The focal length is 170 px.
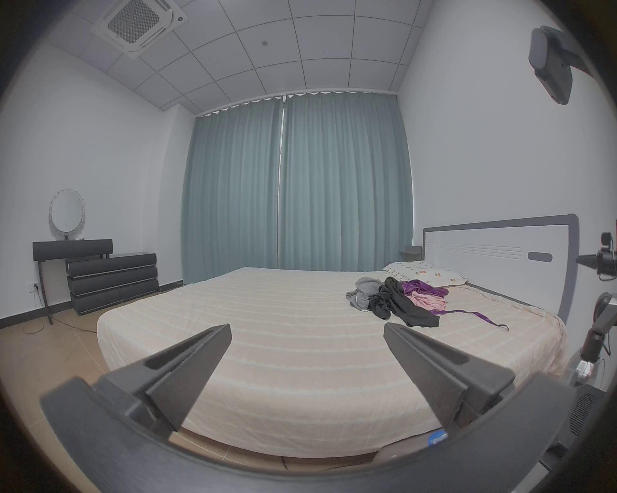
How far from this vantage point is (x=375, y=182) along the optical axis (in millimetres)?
1886

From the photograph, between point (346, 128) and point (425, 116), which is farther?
point (346, 128)

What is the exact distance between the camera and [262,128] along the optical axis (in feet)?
6.58

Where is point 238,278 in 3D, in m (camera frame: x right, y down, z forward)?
(-0.559, 0.256, 1.275)

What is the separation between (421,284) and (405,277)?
486 millimetres

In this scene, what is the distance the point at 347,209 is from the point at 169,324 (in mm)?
1917

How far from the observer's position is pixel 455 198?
3.463 feet

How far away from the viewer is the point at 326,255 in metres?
2.00

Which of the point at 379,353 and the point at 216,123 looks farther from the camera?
the point at 216,123

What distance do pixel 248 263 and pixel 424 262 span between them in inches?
80.98

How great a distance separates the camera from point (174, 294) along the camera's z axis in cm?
77.9

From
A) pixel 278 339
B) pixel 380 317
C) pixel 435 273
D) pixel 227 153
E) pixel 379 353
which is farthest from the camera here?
pixel 227 153

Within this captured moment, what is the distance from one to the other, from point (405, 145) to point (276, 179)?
1.75m

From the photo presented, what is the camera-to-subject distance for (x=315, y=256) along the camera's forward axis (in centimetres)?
201.3

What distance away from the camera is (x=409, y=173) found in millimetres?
1809

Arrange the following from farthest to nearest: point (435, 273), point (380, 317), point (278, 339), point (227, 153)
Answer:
point (227, 153), point (435, 273), point (380, 317), point (278, 339)

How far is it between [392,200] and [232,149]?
2.29 metres

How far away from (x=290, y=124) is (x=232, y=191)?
1.23m

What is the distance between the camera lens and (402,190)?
1.86 m

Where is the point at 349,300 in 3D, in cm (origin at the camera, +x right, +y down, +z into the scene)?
(20.6, 26.5, 78.6)

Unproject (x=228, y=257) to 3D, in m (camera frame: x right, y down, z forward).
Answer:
(-1.082, 0.144, 2.145)

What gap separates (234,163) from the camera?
2.08 m

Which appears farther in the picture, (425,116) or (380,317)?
(425,116)
